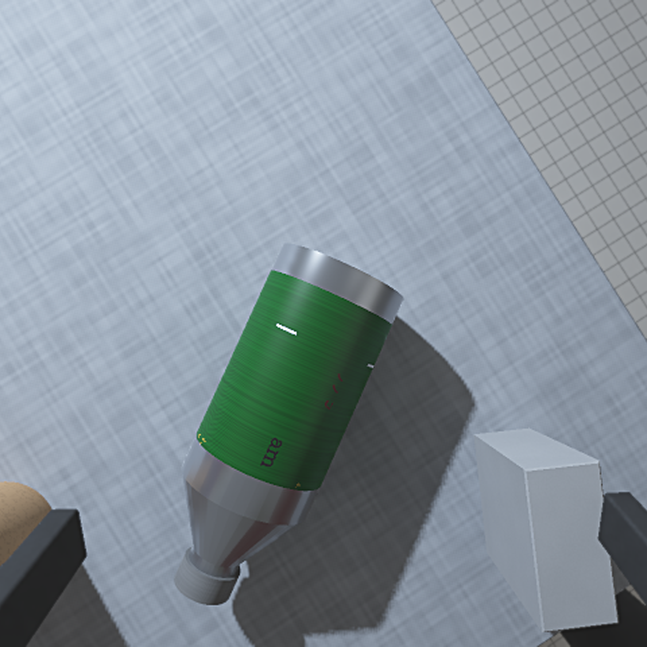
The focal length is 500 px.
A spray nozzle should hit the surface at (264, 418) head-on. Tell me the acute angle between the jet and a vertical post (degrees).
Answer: 6°
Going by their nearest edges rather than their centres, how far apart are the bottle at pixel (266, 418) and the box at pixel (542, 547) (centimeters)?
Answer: 7.3 cm
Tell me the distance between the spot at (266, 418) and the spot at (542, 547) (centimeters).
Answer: 13.2 cm
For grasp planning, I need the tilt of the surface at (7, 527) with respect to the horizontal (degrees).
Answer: 83°
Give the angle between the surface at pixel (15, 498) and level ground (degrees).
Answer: 83°
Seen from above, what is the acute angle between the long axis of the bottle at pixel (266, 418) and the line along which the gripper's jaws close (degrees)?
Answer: 65°
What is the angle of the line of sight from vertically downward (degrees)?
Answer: 3°
